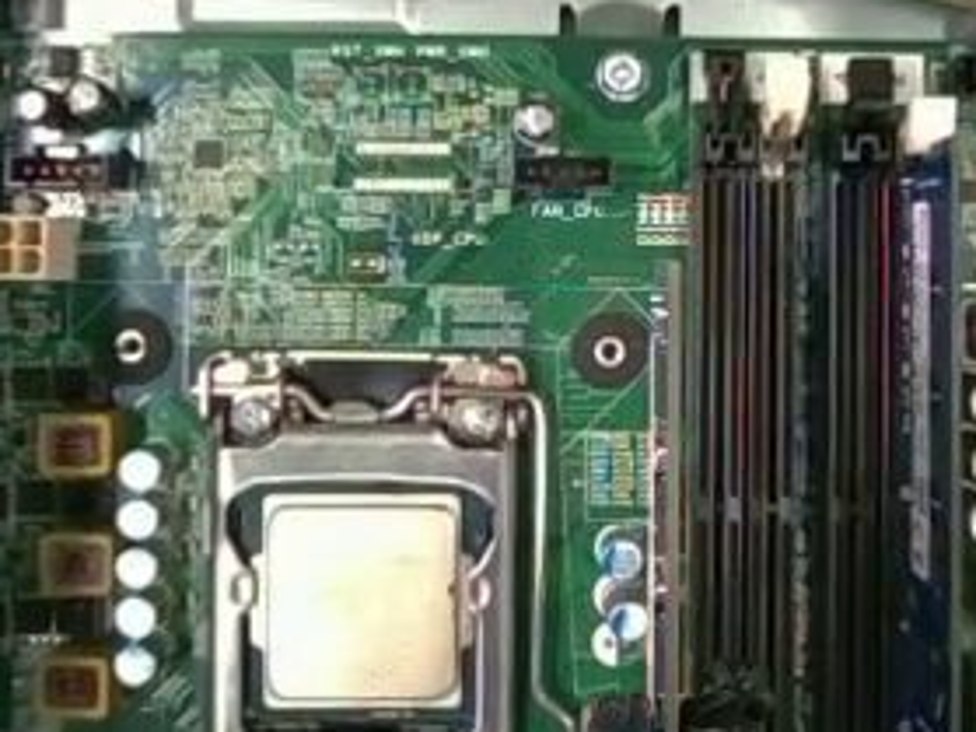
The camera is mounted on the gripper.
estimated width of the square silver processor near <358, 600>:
3.1 centimetres
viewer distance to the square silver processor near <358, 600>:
21.1 centimetres
